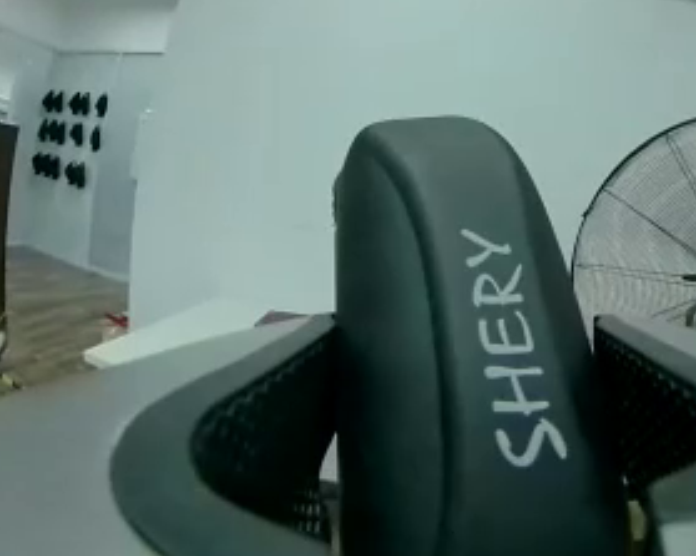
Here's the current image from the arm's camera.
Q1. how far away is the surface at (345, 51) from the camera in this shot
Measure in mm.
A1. 1168 mm.

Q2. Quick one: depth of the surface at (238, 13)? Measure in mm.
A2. 1238 mm.

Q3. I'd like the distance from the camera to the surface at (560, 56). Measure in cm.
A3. 99.1 cm.

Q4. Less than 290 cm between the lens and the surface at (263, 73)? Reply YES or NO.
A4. YES.

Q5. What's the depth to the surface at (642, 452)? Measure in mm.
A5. 71 mm.

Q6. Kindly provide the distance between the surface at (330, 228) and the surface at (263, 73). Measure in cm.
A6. 61.4 cm.

